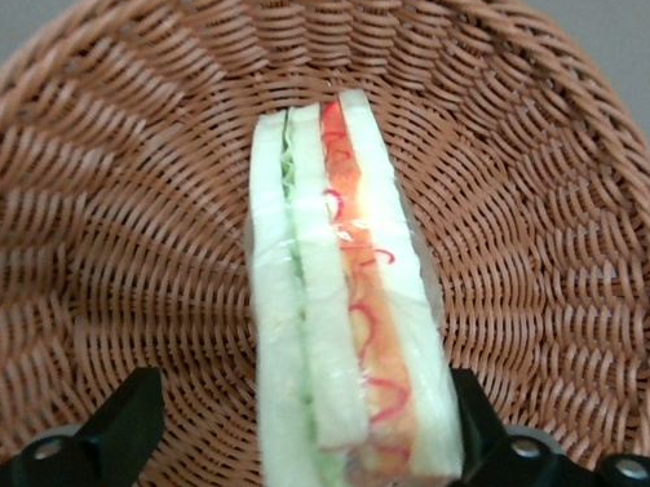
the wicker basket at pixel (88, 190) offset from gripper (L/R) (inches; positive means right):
-3.9
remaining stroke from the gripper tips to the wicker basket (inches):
2.4
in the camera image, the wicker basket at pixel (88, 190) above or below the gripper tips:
above
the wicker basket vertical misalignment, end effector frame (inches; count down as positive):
-2.2
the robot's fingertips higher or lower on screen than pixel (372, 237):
lower
